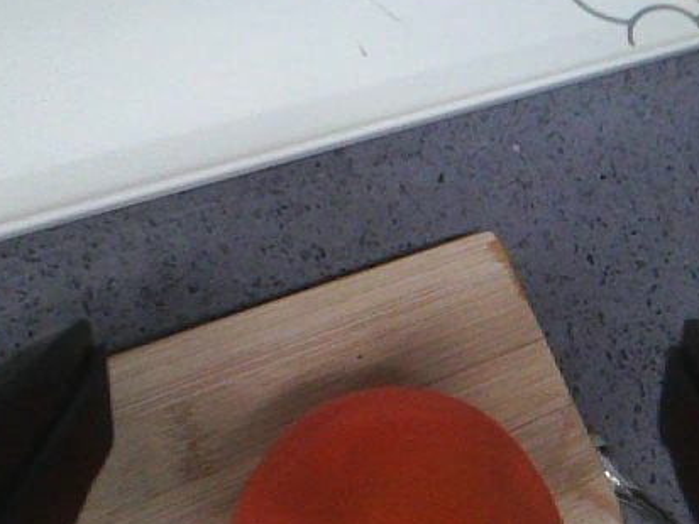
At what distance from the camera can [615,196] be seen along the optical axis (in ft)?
0.875

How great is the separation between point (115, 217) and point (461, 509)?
0.447 ft

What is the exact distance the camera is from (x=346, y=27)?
0.265m

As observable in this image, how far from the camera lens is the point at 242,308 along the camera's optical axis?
236 millimetres

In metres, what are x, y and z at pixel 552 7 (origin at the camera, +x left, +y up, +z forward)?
(-0.071, 0.089, 0.280)

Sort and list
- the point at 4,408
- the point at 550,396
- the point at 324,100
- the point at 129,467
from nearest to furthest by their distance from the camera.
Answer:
1. the point at 4,408
2. the point at 129,467
3. the point at 550,396
4. the point at 324,100

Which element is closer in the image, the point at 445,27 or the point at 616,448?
the point at 616,448

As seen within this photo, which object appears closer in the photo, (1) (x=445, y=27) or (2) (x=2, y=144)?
(2) (x=2, y=144)

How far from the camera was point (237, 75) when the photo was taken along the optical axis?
0.253m

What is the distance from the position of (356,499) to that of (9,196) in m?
0.138

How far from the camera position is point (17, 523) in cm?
8.7

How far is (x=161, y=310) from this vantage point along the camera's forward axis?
0.762 ft

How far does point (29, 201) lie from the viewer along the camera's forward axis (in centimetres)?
23.1

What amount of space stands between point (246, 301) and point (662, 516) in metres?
0.130

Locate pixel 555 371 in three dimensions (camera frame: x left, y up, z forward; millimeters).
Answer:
(-57, -30, 229)

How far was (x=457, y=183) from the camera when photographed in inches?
10.18

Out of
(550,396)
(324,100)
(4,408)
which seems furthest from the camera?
(324,100)

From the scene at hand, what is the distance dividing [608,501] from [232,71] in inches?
6.39

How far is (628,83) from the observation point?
280mm

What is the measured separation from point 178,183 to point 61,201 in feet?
0.104

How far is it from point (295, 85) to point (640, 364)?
0.444ft

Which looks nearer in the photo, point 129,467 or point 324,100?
point 129,467

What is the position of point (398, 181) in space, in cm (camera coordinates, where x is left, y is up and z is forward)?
(-1.5, 2.5, 25.5)
